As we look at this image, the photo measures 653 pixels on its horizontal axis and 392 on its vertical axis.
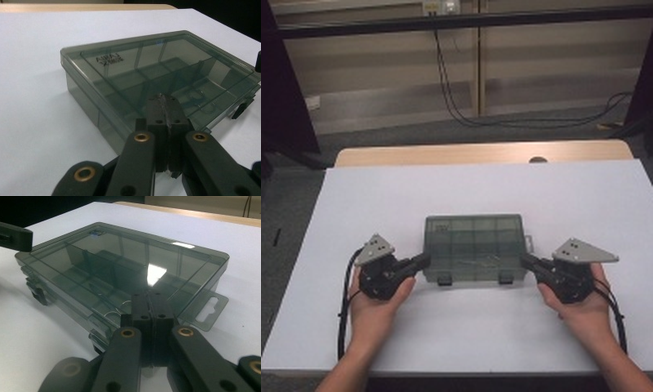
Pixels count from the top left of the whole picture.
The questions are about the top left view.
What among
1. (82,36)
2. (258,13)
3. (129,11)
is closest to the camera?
(82,36)

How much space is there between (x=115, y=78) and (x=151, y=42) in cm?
6.9

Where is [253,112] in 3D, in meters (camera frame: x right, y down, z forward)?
(0.163, 0.020, 0.223)

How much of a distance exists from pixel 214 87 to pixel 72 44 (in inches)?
8.40

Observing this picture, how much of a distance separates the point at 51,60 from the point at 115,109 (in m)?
0.141

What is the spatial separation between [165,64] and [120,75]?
80 millimetres

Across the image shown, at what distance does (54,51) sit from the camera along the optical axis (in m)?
0.242

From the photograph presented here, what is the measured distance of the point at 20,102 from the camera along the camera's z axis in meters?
0.170

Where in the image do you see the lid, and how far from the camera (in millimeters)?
[161, 66], 264 millimeters

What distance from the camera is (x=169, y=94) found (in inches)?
8.40

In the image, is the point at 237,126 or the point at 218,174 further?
the point at 237,126

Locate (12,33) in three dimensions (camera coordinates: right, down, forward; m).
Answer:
(-0.162, -0.090, 0.255)

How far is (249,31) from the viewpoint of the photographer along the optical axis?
833 millimetres

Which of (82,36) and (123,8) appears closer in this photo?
(82,36)

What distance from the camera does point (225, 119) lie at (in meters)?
0.204

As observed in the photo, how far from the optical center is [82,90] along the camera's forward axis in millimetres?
164

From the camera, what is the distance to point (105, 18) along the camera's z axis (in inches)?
14.28

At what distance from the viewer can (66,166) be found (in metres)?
0.134
